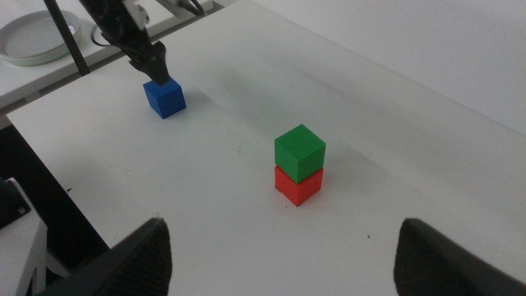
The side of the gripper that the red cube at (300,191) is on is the right.
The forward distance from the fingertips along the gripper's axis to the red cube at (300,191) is 37.1 cm.
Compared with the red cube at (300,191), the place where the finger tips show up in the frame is lower.
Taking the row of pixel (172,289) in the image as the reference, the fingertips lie above it.
